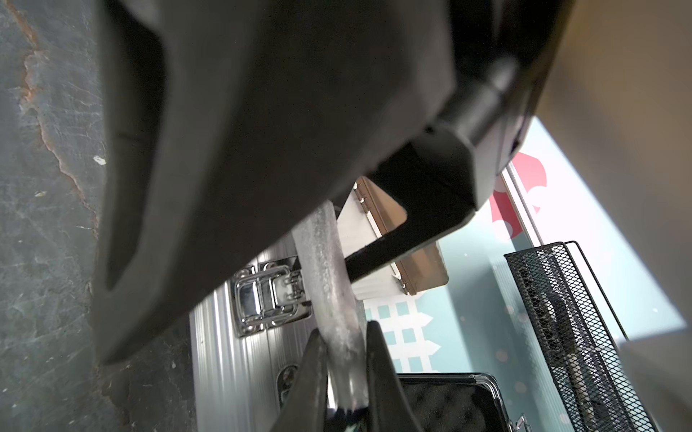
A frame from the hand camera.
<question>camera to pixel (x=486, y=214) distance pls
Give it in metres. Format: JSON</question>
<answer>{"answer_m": 0.606}</answer>
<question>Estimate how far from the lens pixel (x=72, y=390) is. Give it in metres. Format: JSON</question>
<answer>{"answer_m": 0.154}</answer>
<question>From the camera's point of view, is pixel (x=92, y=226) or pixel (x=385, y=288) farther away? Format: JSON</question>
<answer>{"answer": "pixel (x=385, y=288)"}</answer>
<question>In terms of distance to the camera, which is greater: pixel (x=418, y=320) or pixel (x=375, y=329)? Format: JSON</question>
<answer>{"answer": "pixel (x=418, y=320)"}</answer>
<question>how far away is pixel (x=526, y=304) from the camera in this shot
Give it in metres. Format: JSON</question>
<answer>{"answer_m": 0.395}</answer>
